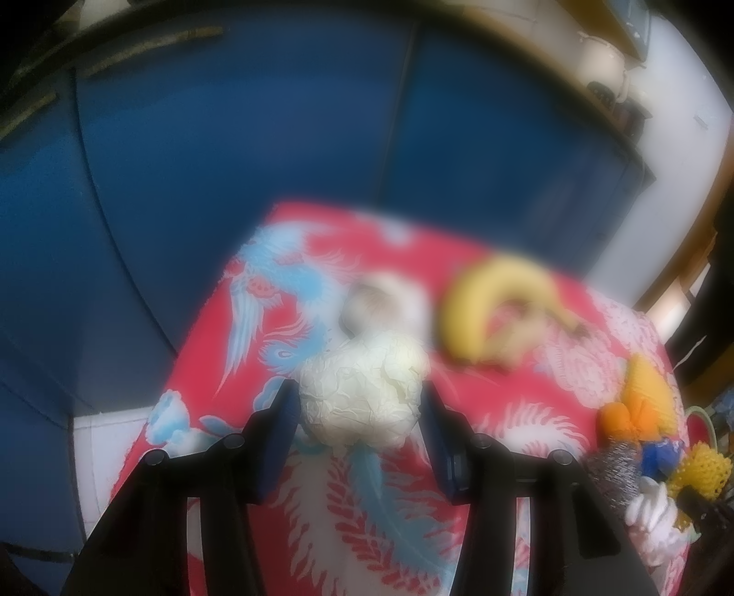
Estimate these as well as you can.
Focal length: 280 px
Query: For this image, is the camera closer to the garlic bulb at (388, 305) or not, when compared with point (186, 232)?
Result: yep
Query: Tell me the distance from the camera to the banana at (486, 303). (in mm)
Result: 175 millimeters
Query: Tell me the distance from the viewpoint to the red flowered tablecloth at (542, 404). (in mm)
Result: 162 millimeters
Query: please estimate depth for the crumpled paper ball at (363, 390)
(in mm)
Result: 105 millimeters
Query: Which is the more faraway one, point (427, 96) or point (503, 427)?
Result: point (427, 96)
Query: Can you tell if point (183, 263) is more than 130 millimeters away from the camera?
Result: yep
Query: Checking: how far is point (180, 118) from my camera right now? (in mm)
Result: 195 millimeters
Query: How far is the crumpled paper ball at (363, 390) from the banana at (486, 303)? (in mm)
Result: 114 millimeters
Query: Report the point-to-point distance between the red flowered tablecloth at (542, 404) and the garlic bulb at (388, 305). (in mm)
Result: 132 millimeters
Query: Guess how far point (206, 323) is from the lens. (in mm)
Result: 167 millimeters
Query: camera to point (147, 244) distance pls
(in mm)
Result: 285 millimeters
